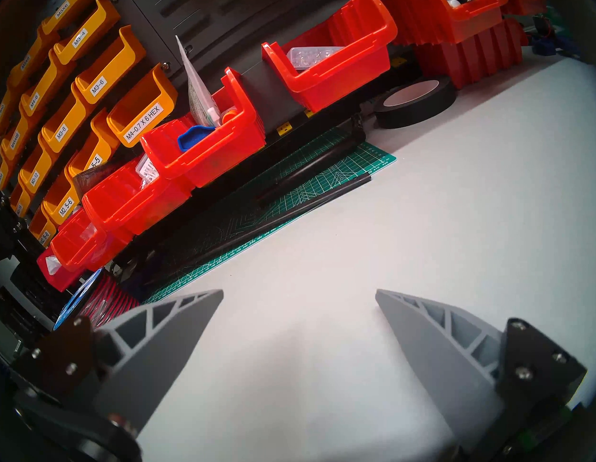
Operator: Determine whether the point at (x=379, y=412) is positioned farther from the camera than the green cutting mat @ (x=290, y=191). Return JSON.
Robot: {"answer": false}
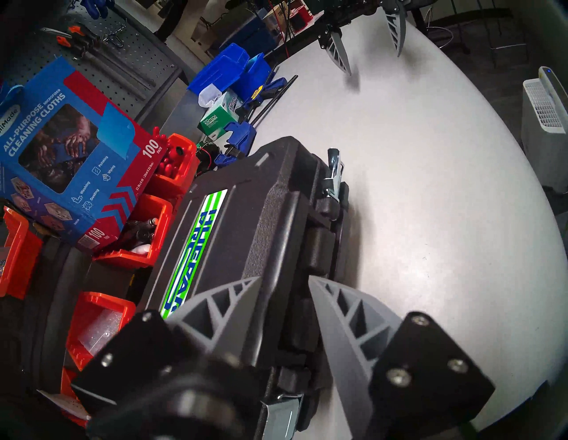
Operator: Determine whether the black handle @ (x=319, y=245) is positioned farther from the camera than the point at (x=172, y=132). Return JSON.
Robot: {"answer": false}
